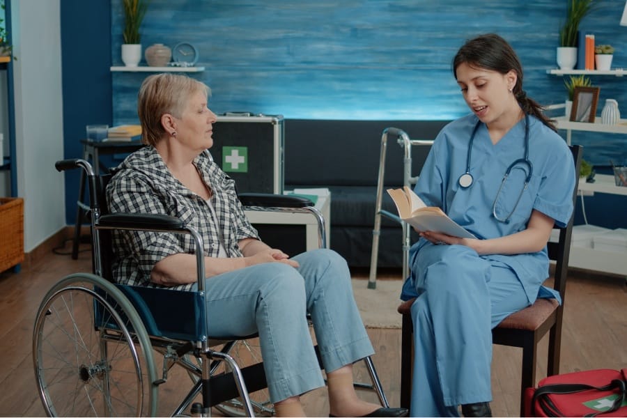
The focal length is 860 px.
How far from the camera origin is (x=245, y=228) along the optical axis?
2.38 meters

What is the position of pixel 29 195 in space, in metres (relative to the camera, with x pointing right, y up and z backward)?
(-1.46, 0.07, -4.41)

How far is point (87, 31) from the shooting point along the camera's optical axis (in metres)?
4.87

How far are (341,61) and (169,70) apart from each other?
97cm

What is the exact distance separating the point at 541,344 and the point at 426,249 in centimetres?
122

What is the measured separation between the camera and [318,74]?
4891 millimetres

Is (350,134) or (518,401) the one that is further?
(350,134)

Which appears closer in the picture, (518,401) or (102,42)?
(518,401)

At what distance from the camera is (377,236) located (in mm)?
3932

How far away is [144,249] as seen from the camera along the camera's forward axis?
81.7 inches

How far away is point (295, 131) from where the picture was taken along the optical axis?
15.5 ft

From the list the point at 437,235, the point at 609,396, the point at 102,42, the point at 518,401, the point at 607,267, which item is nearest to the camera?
the point at 609,396

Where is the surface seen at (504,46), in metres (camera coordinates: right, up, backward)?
(0.51, 0.43, -2.27)

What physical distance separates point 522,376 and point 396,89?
300 centimetres

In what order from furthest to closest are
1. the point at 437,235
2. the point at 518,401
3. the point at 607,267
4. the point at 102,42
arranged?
the point at 102,42 > the point at 607,267 > the point at 518,401 > the point at 437,235

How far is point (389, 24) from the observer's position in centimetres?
481

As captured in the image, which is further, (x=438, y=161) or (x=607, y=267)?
(x=607, y=267)

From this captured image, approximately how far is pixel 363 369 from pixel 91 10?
9.59 ft

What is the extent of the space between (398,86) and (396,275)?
1187mm

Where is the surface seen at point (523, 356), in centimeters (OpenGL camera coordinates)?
(52, -36, -211)

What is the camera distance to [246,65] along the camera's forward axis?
489 cm

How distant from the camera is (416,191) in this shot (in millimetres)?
2406

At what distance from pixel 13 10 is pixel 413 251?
104 inches
